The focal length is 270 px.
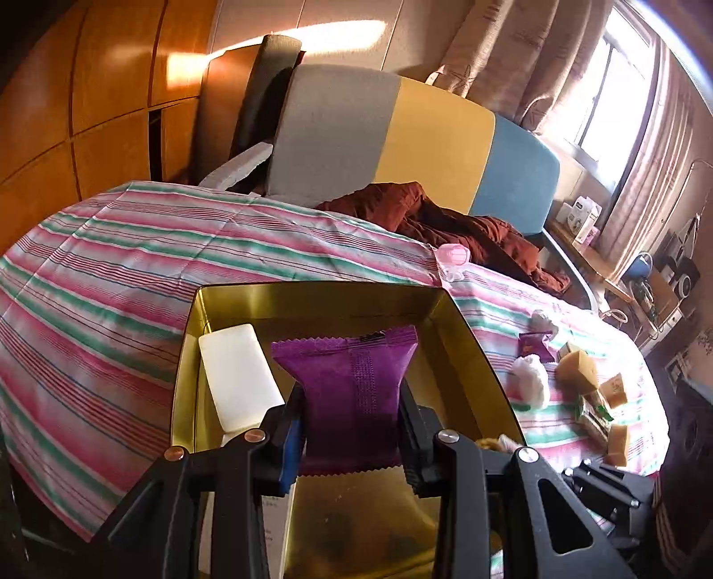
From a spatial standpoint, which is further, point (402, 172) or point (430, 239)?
point (402, 172)

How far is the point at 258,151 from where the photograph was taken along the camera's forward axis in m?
0.75

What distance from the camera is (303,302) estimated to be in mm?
289

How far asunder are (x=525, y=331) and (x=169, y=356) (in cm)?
50.3

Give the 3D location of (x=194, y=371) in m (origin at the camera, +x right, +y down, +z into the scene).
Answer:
(-0.139, 0.053, 0.211)

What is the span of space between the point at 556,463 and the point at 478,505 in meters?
0.32

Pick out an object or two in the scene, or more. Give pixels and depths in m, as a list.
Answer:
- crinkle-edged purple packet [350,383]: 0.098 m

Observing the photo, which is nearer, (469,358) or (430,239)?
(469,358)

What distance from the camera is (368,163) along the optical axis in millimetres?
852

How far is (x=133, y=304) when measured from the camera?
0.845 feet

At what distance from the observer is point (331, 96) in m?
0.73

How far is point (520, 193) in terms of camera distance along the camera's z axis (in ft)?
2.82

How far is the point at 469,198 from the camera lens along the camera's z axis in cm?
89.2

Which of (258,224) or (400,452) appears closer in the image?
(400,452)

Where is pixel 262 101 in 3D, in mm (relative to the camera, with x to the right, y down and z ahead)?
(-332, -796, 773)

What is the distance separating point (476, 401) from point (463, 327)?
0.269 feet

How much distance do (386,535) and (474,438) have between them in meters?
0.13

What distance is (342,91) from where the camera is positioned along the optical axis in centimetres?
71.8
